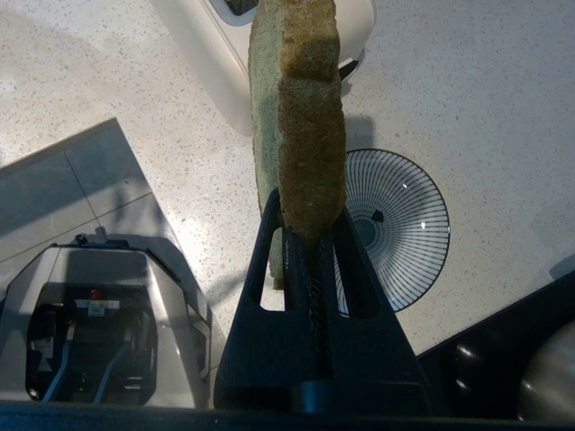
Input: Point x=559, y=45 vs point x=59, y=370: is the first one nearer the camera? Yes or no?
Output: Yes
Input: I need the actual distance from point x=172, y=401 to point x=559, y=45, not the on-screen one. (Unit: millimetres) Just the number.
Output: 1108
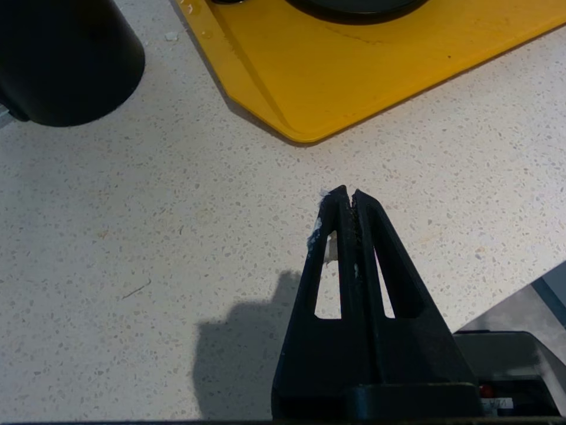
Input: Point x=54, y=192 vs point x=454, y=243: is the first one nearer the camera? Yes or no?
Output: No
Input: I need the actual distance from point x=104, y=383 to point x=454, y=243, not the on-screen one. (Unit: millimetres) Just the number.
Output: 294
